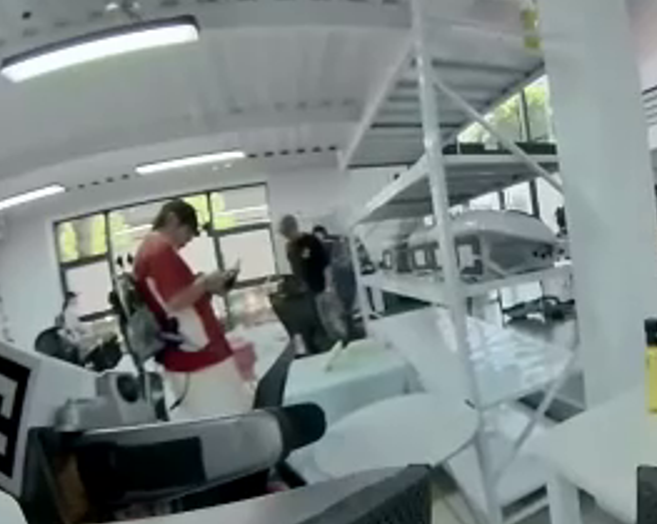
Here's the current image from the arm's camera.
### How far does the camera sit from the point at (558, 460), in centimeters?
52.5cm.

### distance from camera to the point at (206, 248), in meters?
6.250m.

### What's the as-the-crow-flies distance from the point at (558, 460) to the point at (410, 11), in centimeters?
281.2cm.

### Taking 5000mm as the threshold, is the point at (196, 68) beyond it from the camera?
No.

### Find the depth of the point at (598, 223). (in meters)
0.928m.

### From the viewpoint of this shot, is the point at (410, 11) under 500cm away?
Yes.

